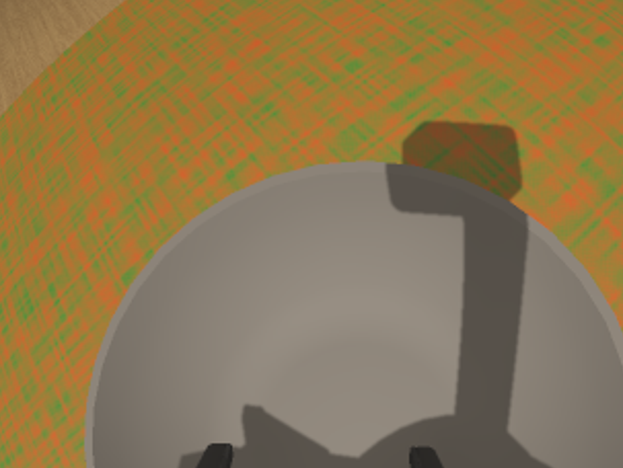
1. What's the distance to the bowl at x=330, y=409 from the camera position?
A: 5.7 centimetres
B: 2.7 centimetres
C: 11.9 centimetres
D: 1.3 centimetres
C
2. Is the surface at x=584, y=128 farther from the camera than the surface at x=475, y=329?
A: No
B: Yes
B
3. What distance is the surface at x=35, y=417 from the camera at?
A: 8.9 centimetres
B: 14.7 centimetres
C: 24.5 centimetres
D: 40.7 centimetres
B
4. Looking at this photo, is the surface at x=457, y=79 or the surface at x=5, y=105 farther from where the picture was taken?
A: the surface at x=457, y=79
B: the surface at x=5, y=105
B
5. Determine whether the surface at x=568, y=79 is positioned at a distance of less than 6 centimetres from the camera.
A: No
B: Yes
A
